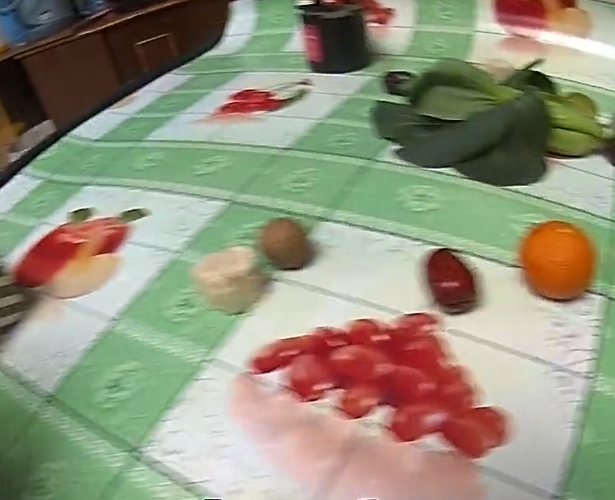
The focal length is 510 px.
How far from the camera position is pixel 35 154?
1.368 feet

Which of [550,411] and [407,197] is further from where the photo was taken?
[407,197]

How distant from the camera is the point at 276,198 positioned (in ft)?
0.91

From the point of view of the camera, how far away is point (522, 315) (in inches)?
7.35

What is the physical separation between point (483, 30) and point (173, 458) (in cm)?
45.1

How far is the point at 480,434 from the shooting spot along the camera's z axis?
0.15 metres

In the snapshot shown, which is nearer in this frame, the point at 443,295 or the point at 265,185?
the point at 443,295

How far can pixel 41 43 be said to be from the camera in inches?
54.42

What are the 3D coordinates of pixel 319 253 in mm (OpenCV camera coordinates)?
(5, 2, 234)

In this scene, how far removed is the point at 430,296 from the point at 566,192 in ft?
0.38

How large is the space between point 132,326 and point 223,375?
0.192 ft

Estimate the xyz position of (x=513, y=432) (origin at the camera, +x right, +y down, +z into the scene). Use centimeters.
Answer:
(6.8, 5.6, 14.8)

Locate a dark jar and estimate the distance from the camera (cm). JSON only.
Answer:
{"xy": [335, 25], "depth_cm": 40.6}

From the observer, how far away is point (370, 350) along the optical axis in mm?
184

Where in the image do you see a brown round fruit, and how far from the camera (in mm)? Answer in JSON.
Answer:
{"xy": [286, 243], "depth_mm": 218}

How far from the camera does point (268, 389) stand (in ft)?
0.58

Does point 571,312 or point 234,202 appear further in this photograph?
point 234,202

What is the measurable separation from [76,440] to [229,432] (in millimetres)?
64

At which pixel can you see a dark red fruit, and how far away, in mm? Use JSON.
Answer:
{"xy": [453, 279], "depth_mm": 186}

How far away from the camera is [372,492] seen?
0.461 feet
